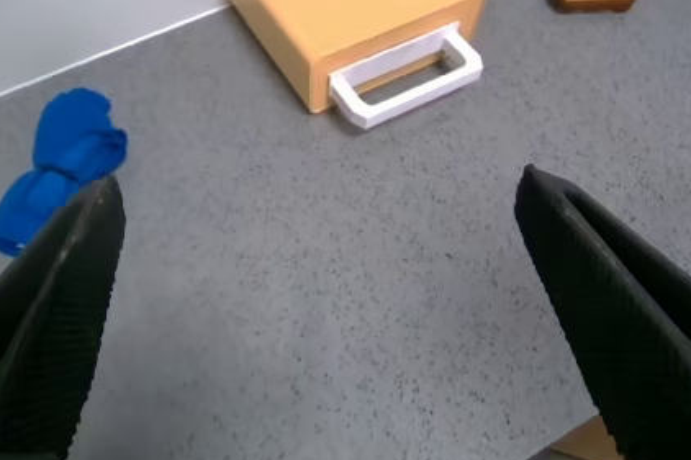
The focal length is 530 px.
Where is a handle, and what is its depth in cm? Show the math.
Location: (442, 40)
Edge pixels: (393, 47), (419, 106)
Size in the image = sqrt((419 - 393)^2 + (106 - 47)^2) = 64 px
Actual size: about 6.6 cm
Depth = focal length * actual size / size in the image = 530 * 6.6 / 64 = 54.7 cm
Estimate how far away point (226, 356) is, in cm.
42.5
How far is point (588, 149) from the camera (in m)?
0.51
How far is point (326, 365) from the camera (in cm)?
41.6
